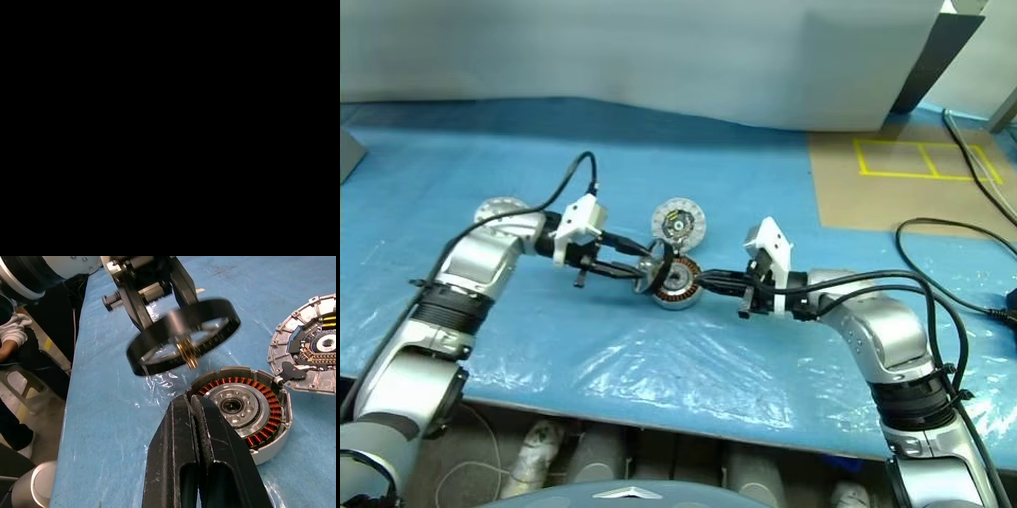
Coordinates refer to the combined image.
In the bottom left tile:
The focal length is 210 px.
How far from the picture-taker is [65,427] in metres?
0.27

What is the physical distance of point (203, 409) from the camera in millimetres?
79

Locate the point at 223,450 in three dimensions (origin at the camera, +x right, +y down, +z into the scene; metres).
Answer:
(0.017, 0.020, 0.062)

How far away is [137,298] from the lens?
0.534 feet

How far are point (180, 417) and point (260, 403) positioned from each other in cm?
12.3

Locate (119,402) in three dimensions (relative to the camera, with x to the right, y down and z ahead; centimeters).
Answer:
(-6.1, 2.6, 27.3)

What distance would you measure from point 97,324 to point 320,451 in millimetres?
462

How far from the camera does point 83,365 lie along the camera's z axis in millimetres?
366

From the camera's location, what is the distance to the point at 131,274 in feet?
0.57

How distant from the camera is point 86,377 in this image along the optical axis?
336mm

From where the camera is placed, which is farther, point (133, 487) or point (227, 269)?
point (227, 269)

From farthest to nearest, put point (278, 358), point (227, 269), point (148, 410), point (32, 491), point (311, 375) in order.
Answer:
1. point (227, 269)
2. point (32, 491)
3. point (148, 410)
4. point (278, 358)
5. point (311, 375)

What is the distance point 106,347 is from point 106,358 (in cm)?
3.7

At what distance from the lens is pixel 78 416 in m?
0.28

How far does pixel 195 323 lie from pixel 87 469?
0.19m

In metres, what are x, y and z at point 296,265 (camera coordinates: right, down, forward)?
(0.262, -0.238, 0.409)

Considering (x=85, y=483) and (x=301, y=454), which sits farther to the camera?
(x=85, y=483)

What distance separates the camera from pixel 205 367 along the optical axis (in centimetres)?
26.6

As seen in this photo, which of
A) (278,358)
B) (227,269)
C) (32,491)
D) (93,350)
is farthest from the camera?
(227,269)

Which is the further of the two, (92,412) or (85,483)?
(92,412)

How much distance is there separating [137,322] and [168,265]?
63mm

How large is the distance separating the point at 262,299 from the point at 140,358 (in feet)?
0.99

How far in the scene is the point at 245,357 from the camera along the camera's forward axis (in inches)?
10.16
